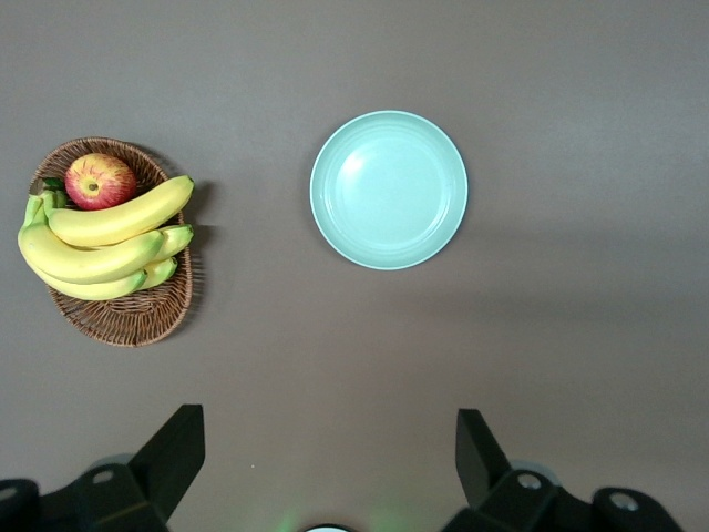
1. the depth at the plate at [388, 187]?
about 55.9cm
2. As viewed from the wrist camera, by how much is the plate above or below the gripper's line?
13.5cm up
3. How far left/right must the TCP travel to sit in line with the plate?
4.9cm right
